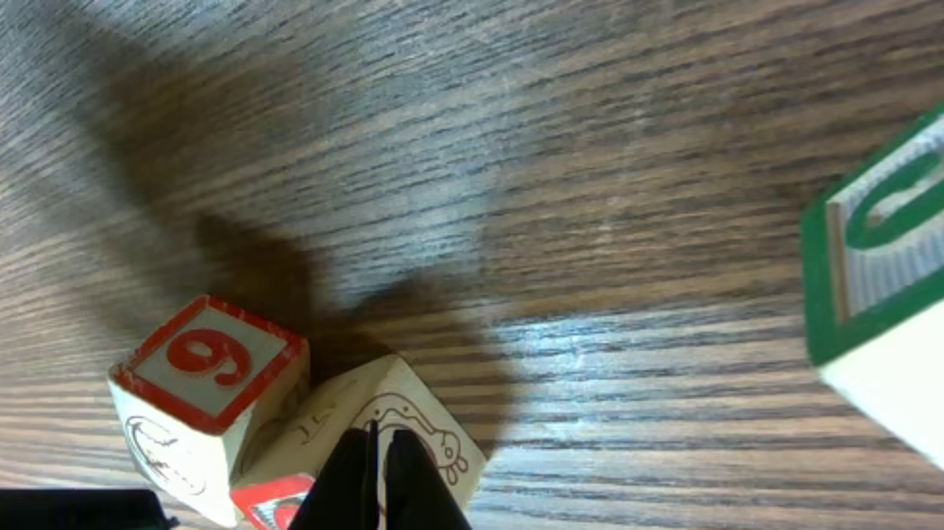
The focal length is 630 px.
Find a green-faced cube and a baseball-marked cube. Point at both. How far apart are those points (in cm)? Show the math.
Green-faced cube: at (902, 232), depth ≈ 5.1 cm
Baseball-marked cube: at (209, 382), depth ≈ 11.9 cm
Gap across the image ≈ 8.1 cm
Depth gap = 11.9 - 5.1 = 6.8 cm
Straight-line distance = √(gap across the image² + depth gap²) = √(8.1² + 6.8²) = 10.6 cm
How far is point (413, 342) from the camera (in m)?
0.114
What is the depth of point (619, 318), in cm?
9.0
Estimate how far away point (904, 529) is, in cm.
8.5
